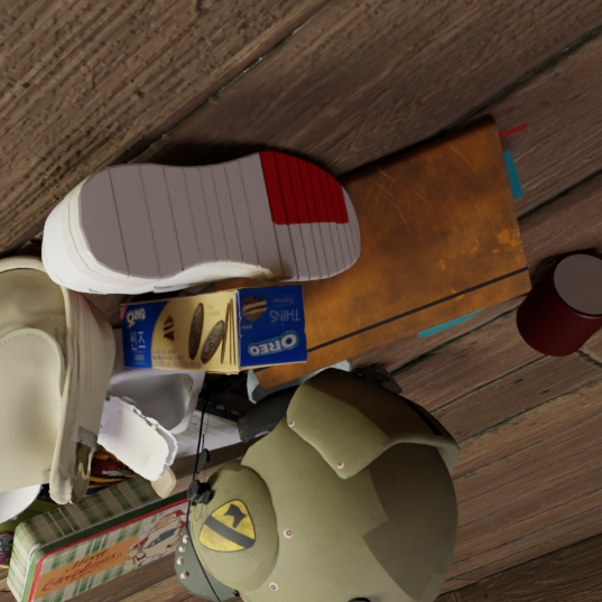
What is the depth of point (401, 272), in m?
0.806
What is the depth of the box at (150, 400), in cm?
89.9
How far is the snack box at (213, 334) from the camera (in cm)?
77.0
